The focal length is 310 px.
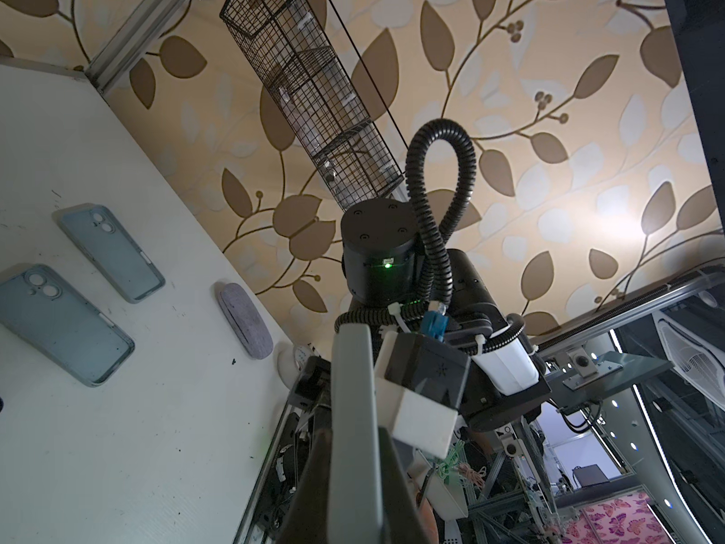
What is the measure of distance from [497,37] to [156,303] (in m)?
0.740

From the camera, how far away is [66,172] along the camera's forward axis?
45.3 cm

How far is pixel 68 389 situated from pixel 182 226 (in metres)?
0.351

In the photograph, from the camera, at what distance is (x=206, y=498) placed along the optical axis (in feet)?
1.358

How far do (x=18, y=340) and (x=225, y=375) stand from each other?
0.272 m

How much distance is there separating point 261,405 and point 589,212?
2.521 feet

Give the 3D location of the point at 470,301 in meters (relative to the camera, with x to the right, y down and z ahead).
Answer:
(0.094, 0.024, 0.268)

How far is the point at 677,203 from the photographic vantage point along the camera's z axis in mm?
640

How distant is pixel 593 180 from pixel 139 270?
865 millimetres

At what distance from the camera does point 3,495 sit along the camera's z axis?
0.868ft

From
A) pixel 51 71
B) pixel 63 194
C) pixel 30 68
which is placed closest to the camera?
pixel 63 194

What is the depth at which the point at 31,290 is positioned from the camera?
348 mm

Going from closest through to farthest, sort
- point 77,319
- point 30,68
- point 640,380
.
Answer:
1. point 77,319
2. point 30,68
3. point 640,380

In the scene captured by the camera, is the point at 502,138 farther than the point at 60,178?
Yes

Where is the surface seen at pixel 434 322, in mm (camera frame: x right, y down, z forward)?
(39, 26, 167)

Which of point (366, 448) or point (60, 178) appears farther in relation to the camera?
point (60, 178)

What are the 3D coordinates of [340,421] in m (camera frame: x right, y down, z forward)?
(-0.005, 0.033, 0.072)

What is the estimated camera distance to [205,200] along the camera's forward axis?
718mm

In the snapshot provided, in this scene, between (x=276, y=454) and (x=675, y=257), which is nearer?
(x=276, y=454)

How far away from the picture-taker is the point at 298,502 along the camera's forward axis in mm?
65

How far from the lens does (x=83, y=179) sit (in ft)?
1.552

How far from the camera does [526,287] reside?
0.727 m

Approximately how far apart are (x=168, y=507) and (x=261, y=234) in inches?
20.33
